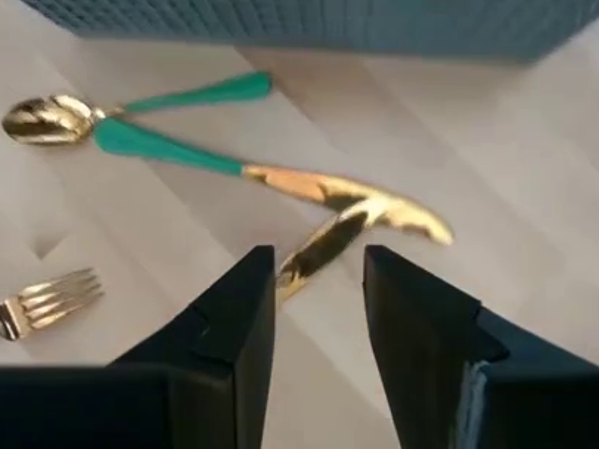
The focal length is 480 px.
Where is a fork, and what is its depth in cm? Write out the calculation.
Location: (52, 299)
Opposite edges: (2, 302), (19, 339)
Size in the image = √((19 − 2)² + (339 − 302)²) = 41 px
Physical size ≈ 2.7 cm
Distance = focal length × physical size / size in the image = 480 × 2.7 / 41 = 31.6 cm
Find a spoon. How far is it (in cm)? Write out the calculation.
Location: (52, 120)
Opposite edges: (3, 126), (264, 96)
Size in the image = √((264 − 3)² + (126 − 96)²) = 263 px
Physical size ≈ 17.0 cm
Distance = focal length × physical size / size in the image = 480 × 17.0 / 263 = 31.0 cm
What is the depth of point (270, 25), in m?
0.263
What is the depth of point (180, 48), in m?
0.312
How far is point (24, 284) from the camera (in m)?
0.314
